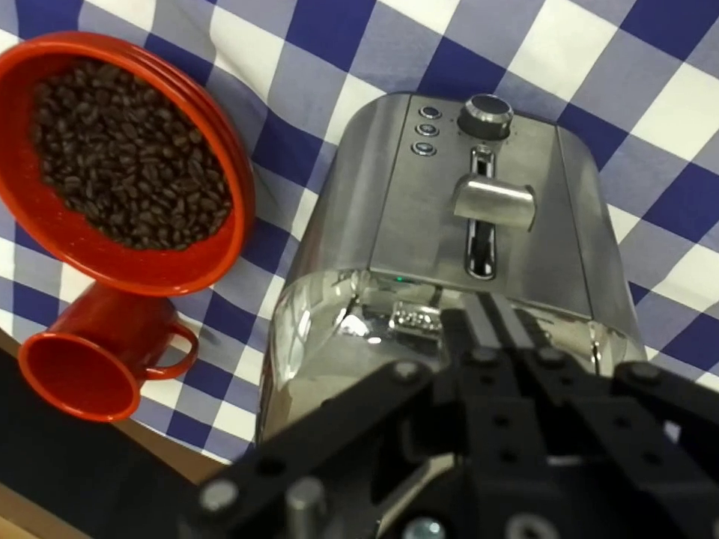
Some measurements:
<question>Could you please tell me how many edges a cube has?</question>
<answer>Twelve edges</answer>
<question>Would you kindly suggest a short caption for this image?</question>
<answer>Gripper above a silver toaster</answer>
<question>Guess how far pixel 709,96 is from the lens.</question>
<answer>roughly 283 mm</answer>
<question>Report the depth value at the red mug at 126,330.</question>
<answer>roughly 409 mm</answer>
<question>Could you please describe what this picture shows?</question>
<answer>A robot gripper is held over a shiny metal toaster on a checkered cloth, beside a red bowl of coffee beans and a red mug lying on its side.</answer>
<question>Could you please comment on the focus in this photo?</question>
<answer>The toaster and its surroundings are fairly clear, while the gripper in the foreground is blurry.</answer>
